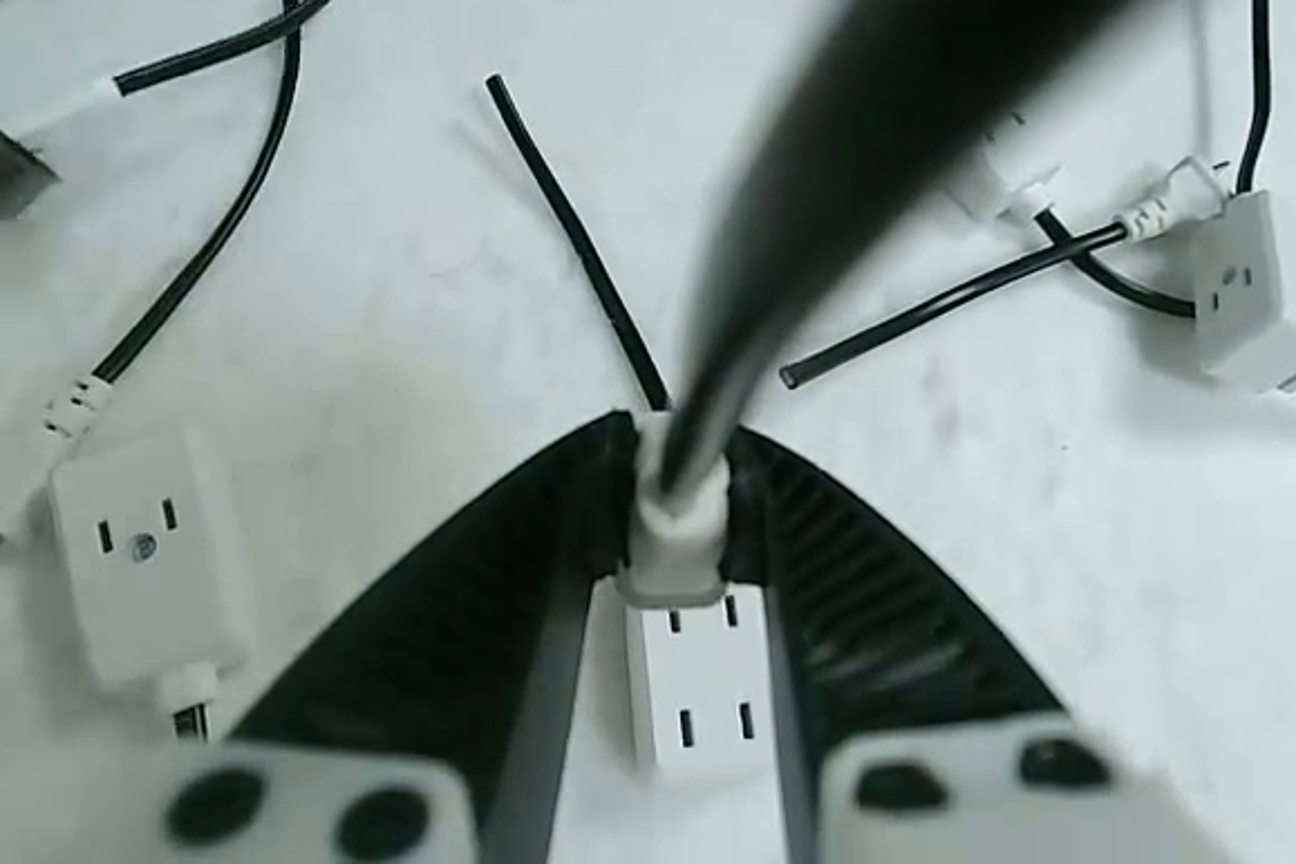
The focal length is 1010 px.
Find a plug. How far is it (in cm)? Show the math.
Pixel: (157, 571)
Edge pixels: (124, 449), (191, 709)
Span in pixels = sqrt((191 - 124)**2 + (709 - 449)**2) = 268 px
Real span ~ 5.5 cm
Distance = focal length * real span / span in pixels = 1010 * 5.5 / 268 = 20.7 cm
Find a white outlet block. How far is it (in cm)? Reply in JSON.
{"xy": [699, 663], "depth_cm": 20.5}
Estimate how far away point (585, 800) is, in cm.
21.0
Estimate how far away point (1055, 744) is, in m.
0.079
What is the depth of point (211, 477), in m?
0.218
